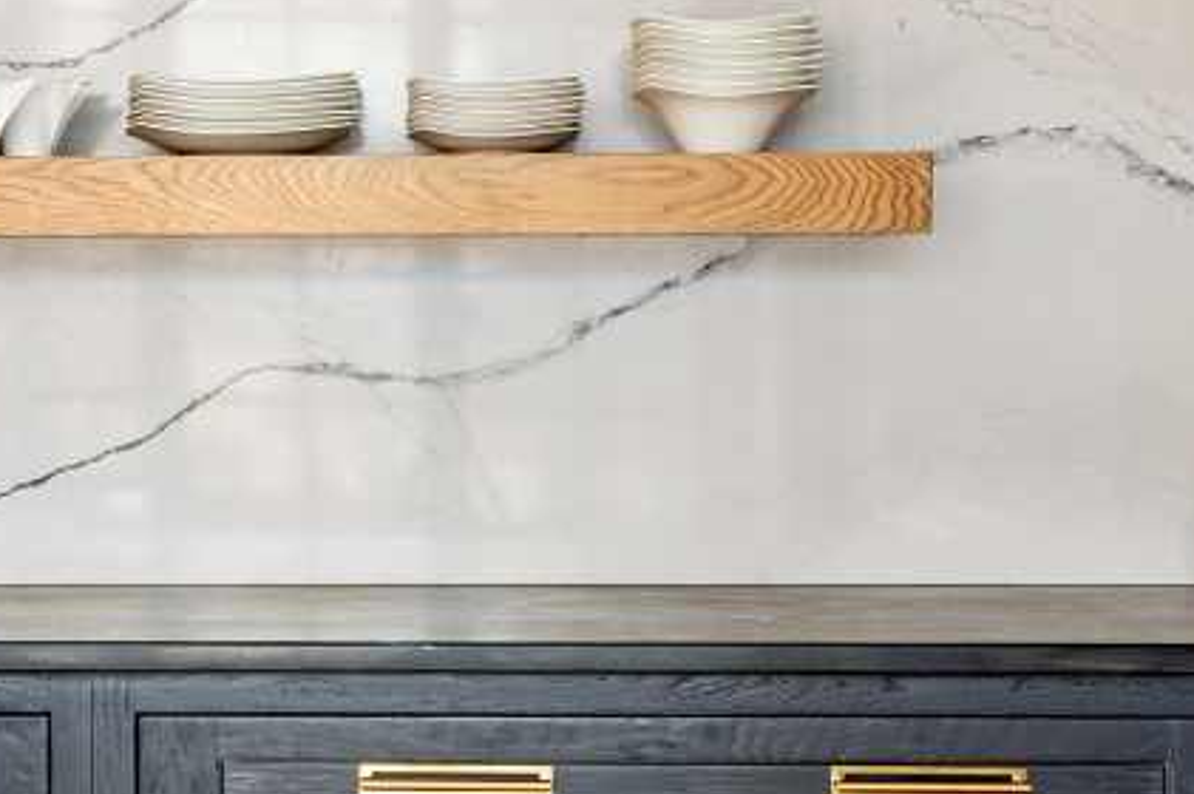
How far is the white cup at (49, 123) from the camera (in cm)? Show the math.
Opposite edges: (65, 77), (26, 158)
Real size ≈ 9.4 cm
Apparent size = √((65 - 26)² + (158 - 77)²) = 90 px
Focal length ≈ 2630 px
Distance = focal length · real size / apparent size = 2630 · 9.4 / 90 = 274.7 cm
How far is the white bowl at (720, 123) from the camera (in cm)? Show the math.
Opposite edges: (640, 100), (800, 101)
Real size ≈ 16.5 cm
Apparent size = √((800 - 640)² + (101 - 100)²) = 160 px
Distance = focal length · real size / apparent size = 2630 · 16.5 / 160 = 271.2 cm
